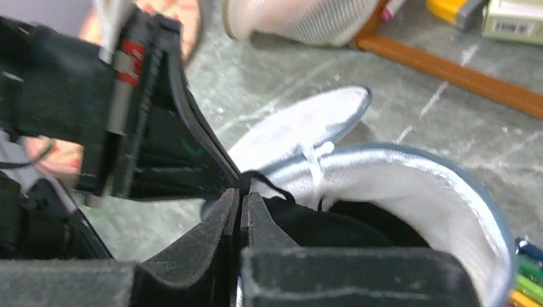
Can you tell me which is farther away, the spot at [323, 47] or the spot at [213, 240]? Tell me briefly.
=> It's the spot at [323, 47].
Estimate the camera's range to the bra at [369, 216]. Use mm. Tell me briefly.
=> That's 282 millimetres.
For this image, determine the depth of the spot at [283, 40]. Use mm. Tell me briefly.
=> Depth: 475 millimetres.
